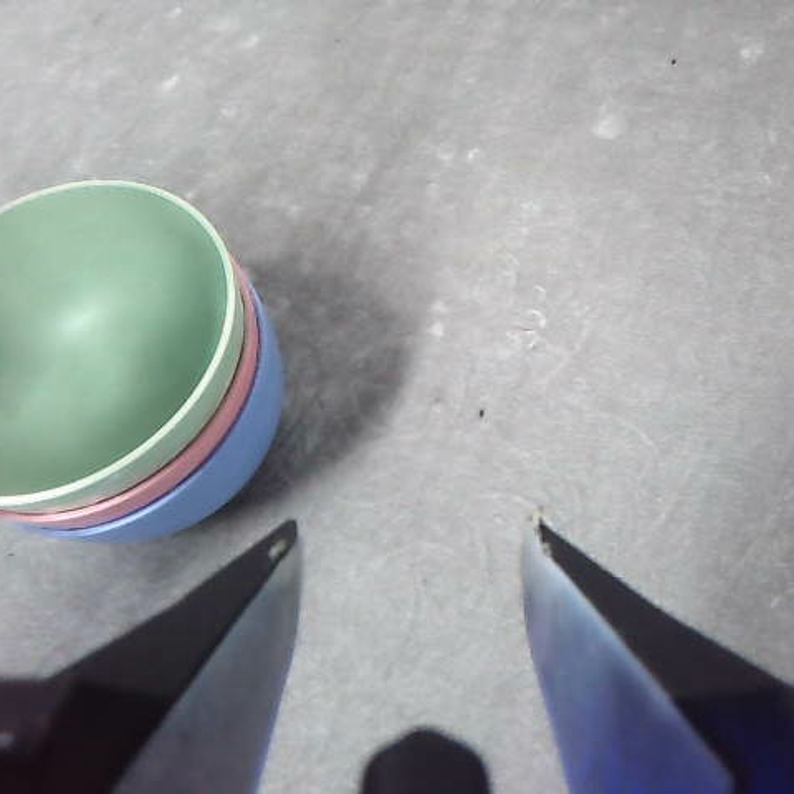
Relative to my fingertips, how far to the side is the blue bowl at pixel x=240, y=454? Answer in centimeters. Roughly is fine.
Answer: left 7
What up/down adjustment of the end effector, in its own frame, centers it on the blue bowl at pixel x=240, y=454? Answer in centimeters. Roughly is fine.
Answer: down 7
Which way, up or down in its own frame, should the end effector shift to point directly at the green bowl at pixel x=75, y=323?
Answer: down
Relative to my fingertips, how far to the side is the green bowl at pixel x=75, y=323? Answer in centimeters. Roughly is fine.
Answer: left 17
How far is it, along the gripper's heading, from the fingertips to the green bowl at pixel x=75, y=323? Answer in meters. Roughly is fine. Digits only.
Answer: 0.24
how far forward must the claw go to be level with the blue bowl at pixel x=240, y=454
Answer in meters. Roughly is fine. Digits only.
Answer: 0.17
